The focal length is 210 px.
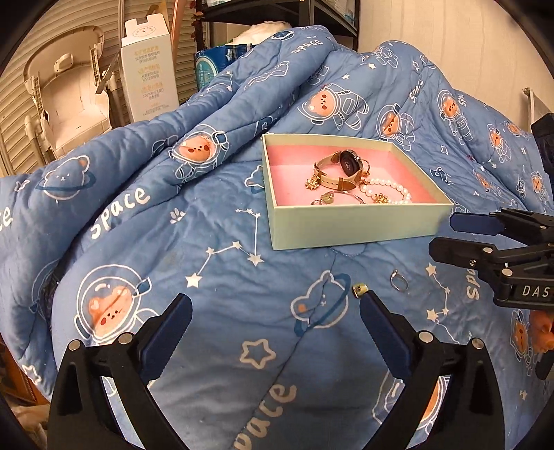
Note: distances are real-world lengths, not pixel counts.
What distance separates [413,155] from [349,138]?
17.2 centimetres

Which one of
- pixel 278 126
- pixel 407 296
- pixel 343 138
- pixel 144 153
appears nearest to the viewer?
pixel 407 296

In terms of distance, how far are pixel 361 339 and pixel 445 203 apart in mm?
163

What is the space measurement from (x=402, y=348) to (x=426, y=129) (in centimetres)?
45.6

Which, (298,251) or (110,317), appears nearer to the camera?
(110,317)

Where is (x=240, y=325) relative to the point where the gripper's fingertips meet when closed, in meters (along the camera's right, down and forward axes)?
(-0.024, 0.028, 0.003)

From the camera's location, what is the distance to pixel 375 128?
30.9 cm

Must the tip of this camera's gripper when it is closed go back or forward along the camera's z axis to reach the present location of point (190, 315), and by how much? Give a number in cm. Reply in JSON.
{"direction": "back", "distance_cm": 2.9}

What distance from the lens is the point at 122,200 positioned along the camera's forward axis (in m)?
0.168

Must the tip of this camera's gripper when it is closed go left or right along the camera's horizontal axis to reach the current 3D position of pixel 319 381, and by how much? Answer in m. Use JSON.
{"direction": "right", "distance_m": 0.028}

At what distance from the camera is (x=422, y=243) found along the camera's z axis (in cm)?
19.6

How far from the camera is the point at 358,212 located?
0.535 ft

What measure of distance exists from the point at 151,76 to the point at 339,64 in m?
0.393

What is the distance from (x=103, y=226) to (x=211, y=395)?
6.82 inches

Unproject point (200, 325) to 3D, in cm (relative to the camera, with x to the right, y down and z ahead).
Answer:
(-5.2, 6.3, 12.8)

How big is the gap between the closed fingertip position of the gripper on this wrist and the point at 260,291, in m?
0.028

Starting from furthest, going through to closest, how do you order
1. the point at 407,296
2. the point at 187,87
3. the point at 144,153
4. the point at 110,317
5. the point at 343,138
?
the point at 187,87
the point at 343,138
the point at 144,153
the point at 407,296
the point at 110,317

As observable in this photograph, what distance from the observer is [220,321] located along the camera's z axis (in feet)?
0.437

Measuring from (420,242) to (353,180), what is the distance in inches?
4.37

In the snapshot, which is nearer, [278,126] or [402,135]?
[278,126]

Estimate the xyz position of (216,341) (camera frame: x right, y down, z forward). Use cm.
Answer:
(-4.0, 7.2, 12.3)

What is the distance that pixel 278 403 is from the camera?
0.324 feet

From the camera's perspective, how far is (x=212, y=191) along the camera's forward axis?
230 mm

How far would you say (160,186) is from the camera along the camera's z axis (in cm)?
19.1

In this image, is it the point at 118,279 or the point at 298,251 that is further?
the point at 298,251

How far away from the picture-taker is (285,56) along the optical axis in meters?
0.292

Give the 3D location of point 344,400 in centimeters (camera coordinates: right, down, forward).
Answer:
(4.3, 10.6, 9.9)
